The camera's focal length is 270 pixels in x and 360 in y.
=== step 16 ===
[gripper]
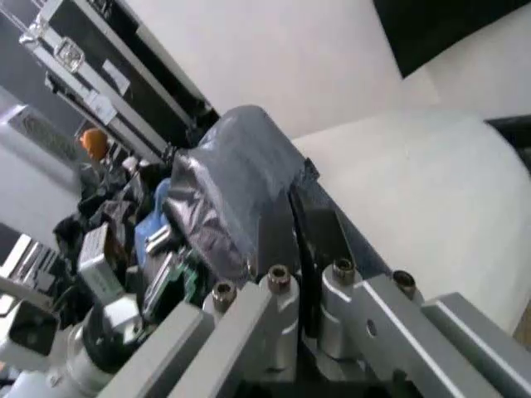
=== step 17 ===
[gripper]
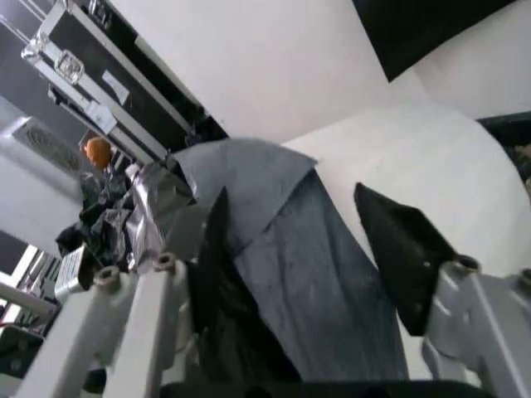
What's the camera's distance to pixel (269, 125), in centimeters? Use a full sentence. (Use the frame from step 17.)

Seen from the camera, pixel (269, 125) lies at a depth of 79 cm.

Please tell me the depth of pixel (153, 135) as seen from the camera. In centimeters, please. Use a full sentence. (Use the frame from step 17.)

Pixel (153, 135) has a depth from the camera of 127 cm.

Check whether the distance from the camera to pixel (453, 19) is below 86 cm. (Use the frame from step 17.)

yes

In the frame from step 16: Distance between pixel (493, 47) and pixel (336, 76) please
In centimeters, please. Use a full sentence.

Measured in 3D, the distance from pixel (493, 47) to pixel (336, 76) is 25 cm.

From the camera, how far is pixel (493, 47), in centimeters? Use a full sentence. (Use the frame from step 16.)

Pixel (493, 47) has a depth from the camera of 38 cm.

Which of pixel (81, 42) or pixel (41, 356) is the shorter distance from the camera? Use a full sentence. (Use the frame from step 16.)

Between pixel (81, 42) and pixel (41, 356), the one closer to the camera is pixel (41, 356).

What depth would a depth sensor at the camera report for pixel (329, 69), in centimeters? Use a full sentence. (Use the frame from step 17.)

Pixel (329, 69) lies at roughly 54 cm from the camera.

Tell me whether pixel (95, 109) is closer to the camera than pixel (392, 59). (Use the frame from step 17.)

no

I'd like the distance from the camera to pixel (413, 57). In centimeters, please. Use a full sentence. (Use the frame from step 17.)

Pixel (413, 57) lies at roughly 39 cm from the camera.

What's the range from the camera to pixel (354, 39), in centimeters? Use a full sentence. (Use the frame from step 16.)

The distance from the camera to pixel (354, 39) is 48 cm.

